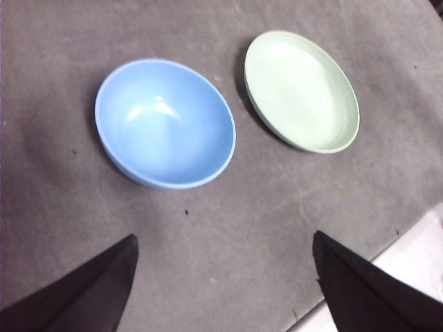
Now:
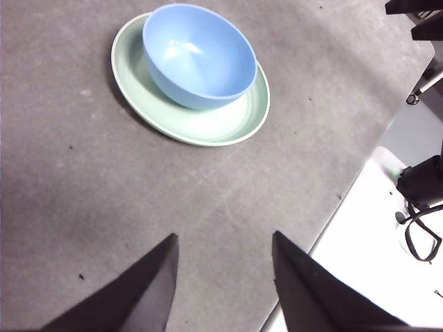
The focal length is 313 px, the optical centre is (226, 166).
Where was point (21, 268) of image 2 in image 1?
[148, 189]
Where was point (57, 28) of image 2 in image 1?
[207, 25]
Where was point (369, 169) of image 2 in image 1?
[429, 219]
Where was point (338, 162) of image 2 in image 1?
[402, 202]
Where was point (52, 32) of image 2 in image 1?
[204, 26]
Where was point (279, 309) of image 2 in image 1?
[324, 305]
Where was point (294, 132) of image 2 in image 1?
[370, 164]
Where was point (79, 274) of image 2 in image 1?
[185, 210]
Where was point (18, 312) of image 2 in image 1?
[139, 220]
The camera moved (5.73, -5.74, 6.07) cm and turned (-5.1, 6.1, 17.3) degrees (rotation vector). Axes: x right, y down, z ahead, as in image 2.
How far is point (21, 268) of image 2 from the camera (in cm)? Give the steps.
In image 1: (148, 189)
Lens distortion: small
With the camera's turn undone = (148, 189) rotated by (5.1, -6.1, -17.3) degrees = (119, 190)
Parallax in x = 119 - 21 = 98 px
Pixels from centre = 119 - 226 = -107 px
Depth = (focal length * move right - pixels from centre * move ahead) / parallax = (313 * 5.73 - (-107) * 6.07) / 98 = (1793.49 - (-649.49)) / 98 = 2442.98 / 98 = 24.9 cm
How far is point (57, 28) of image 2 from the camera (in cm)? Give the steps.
In image 1: (207, 25)
Lens distortion: small
With the camera's turn undone = (207, 25) rotated by (5.1, -6.1, -17.3) degrees = (124, 5)
Parallax in x = 124 - 57 = 67 px
Pixels from centre = 124 - 226 = -102 px
Depth = (focal length * move right - pixels from centre * move ahead) / parallax = (313 * 5.73 - (-102) * 6.07) / 67 = (1793.49 - (-619.14)) / 67 = 2412.63 / 67 = 36.0 cm
